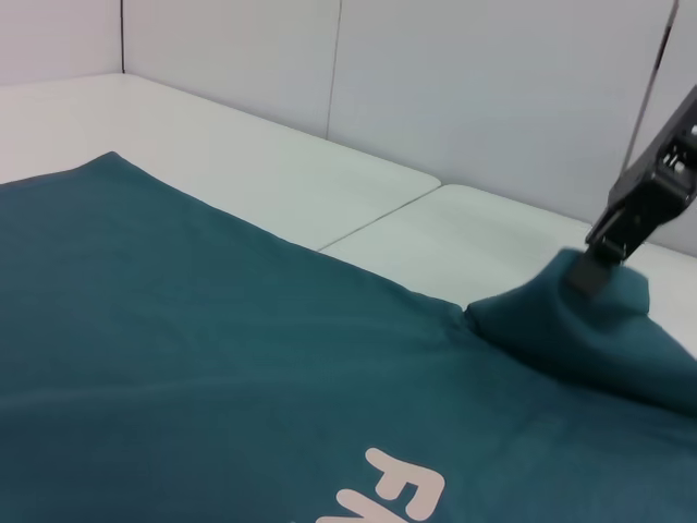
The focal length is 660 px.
What is the distance between the camera and the spot at pixel (215, 59) in meters? A rough figure will do.
Maybe 0.98 meters.
Which of the spot at pixel (290, 413) or the spot at pixel (640, 65) is the shorter distance from the camera?
It's the spot at pixel (290, 413).
Estimate the distance from the camera to the spot at pixel (669, 455). (Unit: meters) A rough figure will do.
It's 0.41 meters away.
Give me the depth of the spot at pixel (132, 469). (Unit: meters) A rough figure will do.
About 0.34 meters from the camera.
